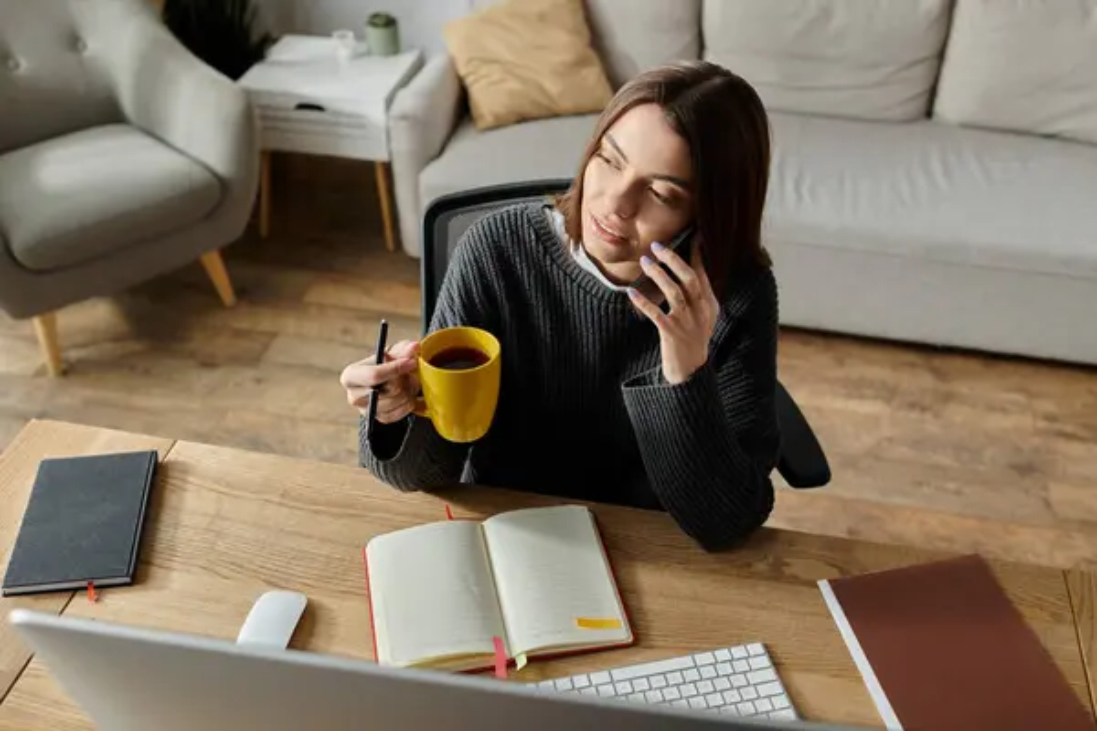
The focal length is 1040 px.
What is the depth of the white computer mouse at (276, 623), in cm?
106.2
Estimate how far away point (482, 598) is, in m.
1.090
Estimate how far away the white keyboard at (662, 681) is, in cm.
102.7
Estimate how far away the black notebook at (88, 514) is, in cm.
114.8
